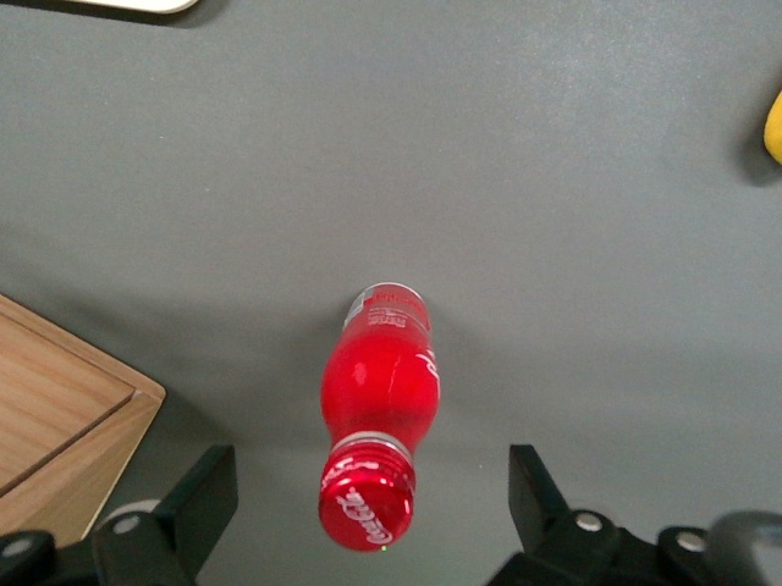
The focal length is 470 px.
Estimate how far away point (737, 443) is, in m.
0.33
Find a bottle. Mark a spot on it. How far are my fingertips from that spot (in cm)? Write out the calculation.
Where the fingertips would meet: at (367, 455), depth ≈ 15.5 cm
Bottle: at (381, 381), depth ≈ 17.7 cm
Forward = object depth - fingertip depth = 17.7 - 15.5 = 2.2 cm
Right of the fingertips ≈ 0.4 cm
Down from the fingertips ≈ -2.0 cm
Distance = sqrt(forward^2 + right^2 + down^2) = sqrt(2.2^2 + 0.4^2 + (-2.0)^2) = 3.0 cm
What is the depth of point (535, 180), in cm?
29.1
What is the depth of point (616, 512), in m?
0.35
